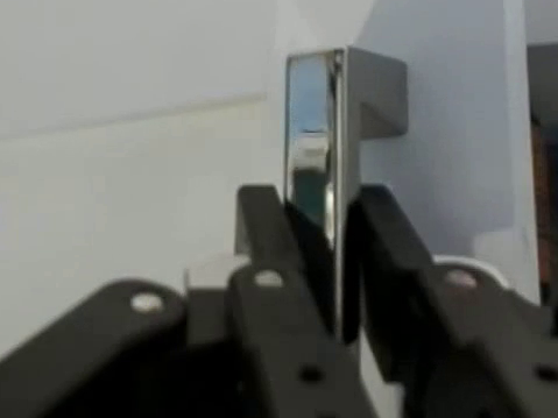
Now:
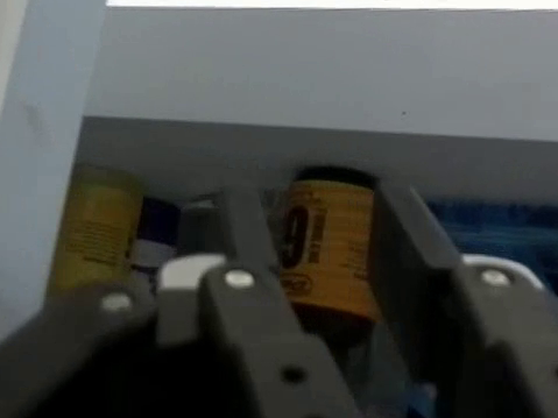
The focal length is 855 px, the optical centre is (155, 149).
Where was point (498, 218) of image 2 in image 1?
out of view
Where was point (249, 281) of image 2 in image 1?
on the gripper
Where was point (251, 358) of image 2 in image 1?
on the gripper
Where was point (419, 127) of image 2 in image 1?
out of view
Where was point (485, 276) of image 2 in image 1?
on the gripper
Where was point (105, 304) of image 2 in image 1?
on the gripper
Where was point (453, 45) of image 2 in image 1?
out of view
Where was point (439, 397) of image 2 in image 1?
on the gripper
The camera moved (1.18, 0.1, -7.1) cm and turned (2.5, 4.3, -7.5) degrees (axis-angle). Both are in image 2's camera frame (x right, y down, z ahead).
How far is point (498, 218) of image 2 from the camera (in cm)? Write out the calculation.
Match in image 1: out of view, so can't triangulate
Depth ≈ 41.8 cm
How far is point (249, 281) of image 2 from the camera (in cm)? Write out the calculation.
Match in image 1: it moves with the camera, so can't triangulate
Depth ≈ 12.7 cm
